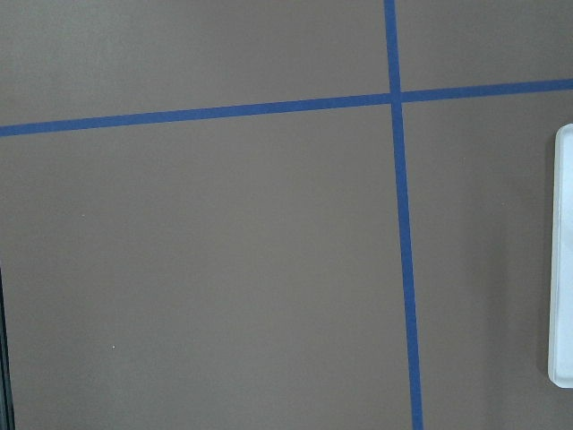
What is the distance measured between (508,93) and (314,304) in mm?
267

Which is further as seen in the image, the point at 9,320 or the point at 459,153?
the point at 9,320

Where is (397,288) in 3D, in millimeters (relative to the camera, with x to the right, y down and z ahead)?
(105, 67, 394)

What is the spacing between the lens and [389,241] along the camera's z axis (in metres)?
0.393

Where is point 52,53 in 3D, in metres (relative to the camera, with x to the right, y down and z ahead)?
(-0.228, -0.160, 0.403)

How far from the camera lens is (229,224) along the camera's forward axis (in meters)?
0.400

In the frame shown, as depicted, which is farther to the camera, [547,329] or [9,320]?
[9,320]

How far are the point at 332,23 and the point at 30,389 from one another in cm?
46.3

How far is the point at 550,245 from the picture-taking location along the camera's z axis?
1.266 ft

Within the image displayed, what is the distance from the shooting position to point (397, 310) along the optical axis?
394 mm

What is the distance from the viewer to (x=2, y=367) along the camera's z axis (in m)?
0.415

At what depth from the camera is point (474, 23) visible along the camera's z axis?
0.384 m

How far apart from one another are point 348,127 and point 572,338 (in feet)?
0.936

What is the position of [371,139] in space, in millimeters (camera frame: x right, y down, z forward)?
(79, -73, 391)

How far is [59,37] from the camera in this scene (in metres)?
0.403

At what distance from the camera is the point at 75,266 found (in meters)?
0.408

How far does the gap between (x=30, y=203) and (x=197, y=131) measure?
180mm

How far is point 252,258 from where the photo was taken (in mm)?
400

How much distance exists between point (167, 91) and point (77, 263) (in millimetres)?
189
